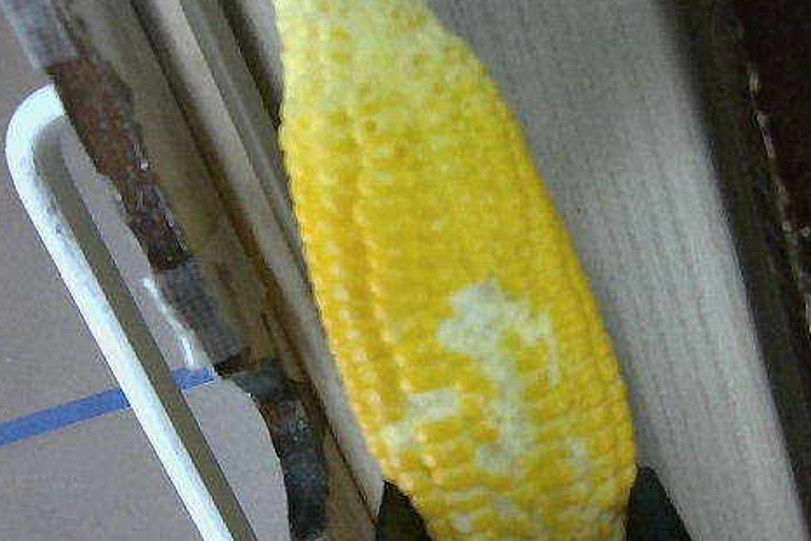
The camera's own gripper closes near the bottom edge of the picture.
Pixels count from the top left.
From the end effector fingertips to the corn @ column 470, row 341 it is 47 mm.
